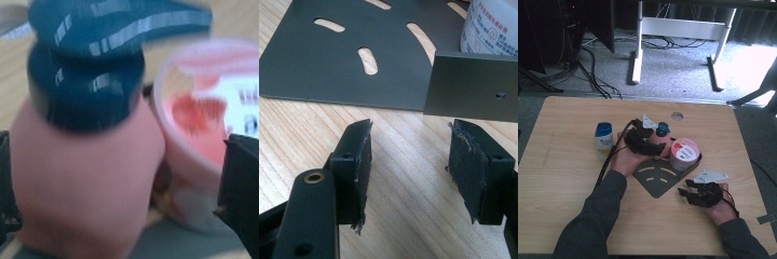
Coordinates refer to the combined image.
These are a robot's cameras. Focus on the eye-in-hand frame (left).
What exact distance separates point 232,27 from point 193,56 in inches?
6.36

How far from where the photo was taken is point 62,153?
0.128m

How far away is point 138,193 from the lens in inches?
5.53

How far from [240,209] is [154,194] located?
116mm

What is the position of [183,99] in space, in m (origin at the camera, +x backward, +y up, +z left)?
(-0.180, 0.015, -0.027)

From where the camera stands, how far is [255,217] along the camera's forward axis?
90 millimetres

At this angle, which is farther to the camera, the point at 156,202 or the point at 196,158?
the point at 156,202

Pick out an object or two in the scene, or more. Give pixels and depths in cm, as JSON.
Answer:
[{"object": "pink pump bottle", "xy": [88, 186], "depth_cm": 13.0}]

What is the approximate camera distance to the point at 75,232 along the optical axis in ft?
0.462

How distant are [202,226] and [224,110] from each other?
7.3 centimetres

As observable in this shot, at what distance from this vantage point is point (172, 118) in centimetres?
17.2

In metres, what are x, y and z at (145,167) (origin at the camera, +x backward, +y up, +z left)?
(-0.144, -0.016, -0.006)

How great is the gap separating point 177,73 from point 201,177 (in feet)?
0.190

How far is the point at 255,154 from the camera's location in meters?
0.091

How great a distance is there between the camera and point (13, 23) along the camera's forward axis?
12.50 inches

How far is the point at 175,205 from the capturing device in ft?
0.653

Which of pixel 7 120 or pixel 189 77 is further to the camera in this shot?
pixel 7 120

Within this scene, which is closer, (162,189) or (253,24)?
(162,189)
